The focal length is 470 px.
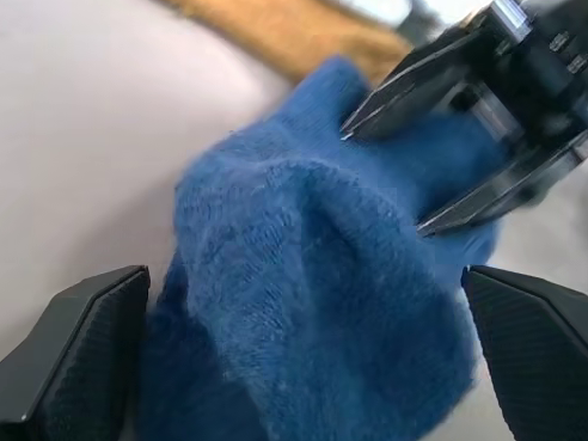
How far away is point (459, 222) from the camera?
0.498ft

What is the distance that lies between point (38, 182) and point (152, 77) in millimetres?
49

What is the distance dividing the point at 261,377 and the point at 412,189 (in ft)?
0.346

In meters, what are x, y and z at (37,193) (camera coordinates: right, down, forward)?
(-0.053, -0.006, 0.094)

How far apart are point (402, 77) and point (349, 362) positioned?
4.18 inches

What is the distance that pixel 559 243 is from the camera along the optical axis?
0.764 feet

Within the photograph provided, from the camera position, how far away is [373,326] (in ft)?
0.292

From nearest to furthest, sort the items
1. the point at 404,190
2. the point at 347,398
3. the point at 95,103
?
1. the point at 347,398
2. the point at 95,103
3. the point at 404,190

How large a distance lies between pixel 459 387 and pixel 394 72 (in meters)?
0.108

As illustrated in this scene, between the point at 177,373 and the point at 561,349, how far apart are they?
6.4 cm

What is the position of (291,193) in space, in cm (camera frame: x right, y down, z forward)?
(-0.1, -0.5, 8.4)

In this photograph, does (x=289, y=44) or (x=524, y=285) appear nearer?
(x=524, y=285)

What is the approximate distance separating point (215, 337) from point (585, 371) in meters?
0.054

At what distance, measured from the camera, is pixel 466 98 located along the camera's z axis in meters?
0.186

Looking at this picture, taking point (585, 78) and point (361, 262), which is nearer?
point (361, 262)

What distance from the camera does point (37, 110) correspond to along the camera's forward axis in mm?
103

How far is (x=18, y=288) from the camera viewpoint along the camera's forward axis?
0.266ft

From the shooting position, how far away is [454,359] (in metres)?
0.090

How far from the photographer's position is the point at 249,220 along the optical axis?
3.17 inches

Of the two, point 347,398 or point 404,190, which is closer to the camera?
point 347,398

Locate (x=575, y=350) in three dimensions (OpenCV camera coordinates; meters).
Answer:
(0.040, 0.019, 0.068)

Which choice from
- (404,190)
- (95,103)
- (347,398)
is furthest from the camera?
(404,190)

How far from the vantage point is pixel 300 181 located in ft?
0.283
